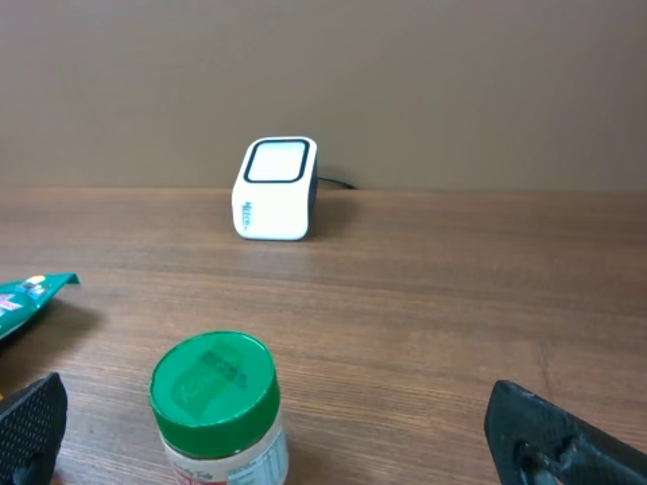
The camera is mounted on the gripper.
(1) With the gripper camera view in mind, would the jar lid near 213,390 be wider than 0.03 m? Answer in JSON.
Solution: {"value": true}
(2) For horizontal centring in the photo, must the jar lid near 213,390 travel left or right? Answer in JSON.
Solution: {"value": "right"}
